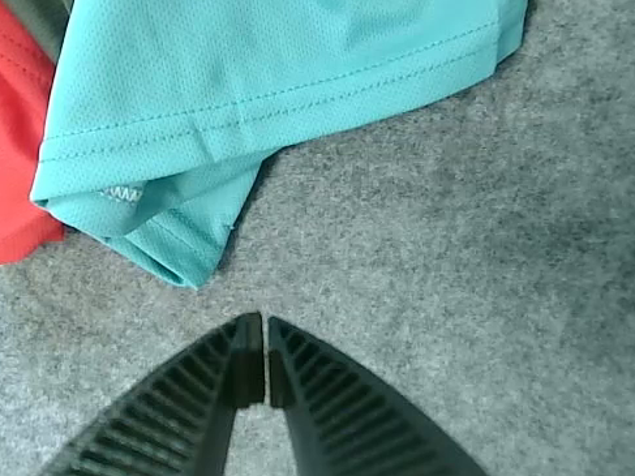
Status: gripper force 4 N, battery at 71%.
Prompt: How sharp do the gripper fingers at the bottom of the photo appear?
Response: Somewhat blurry

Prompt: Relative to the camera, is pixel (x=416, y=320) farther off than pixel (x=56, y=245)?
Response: No.

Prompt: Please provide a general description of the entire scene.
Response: A turquoise piece of clothing with a stitched hem lies across the top of a mottled grey surface, with red and dark greenish cloth visible at the upper left. Two dark, ridged gripper fingers extend into view from the bottom edge, and the surface ahead of them is empty.

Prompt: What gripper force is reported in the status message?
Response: The reported gripper force is 4 N.

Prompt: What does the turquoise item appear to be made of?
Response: Textured knit fabric

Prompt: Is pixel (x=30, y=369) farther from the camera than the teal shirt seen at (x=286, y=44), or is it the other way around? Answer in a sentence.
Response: Pixel (x=30, y=369) is the farther one.

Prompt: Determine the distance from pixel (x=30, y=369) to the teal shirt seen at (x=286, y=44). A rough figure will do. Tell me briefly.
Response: Approximately 0.18 m.

